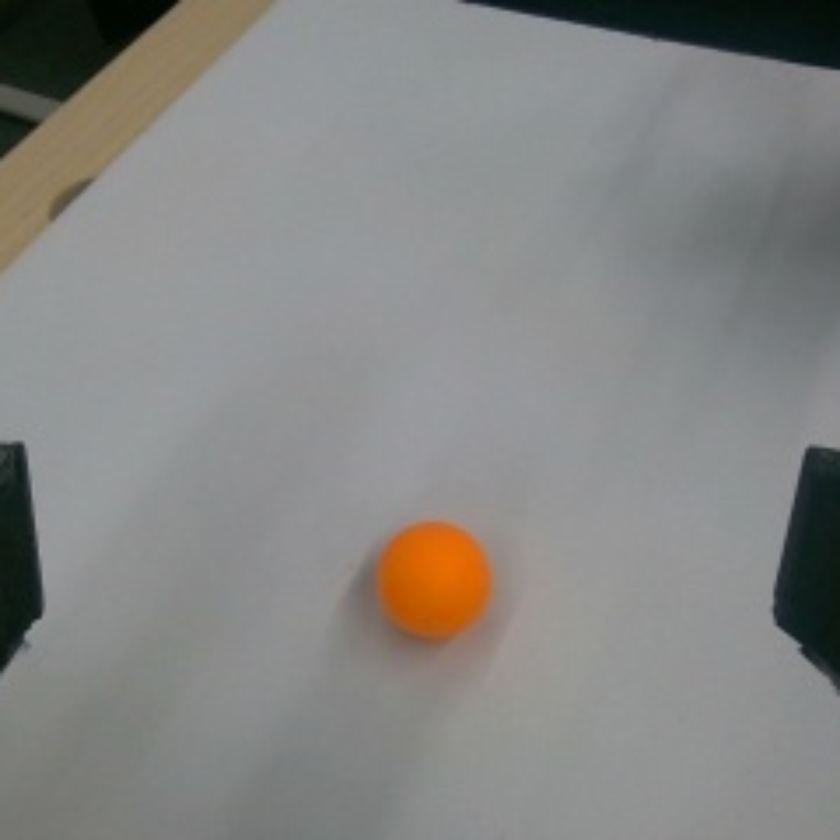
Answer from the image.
1. I'm curious how wide the ball at pixel (435, 579) is. Round it.
around 0.04 m
2. Could you estimate how far the ball at pixel (435, 579) is from the camera? Round it.
around 0.26 m
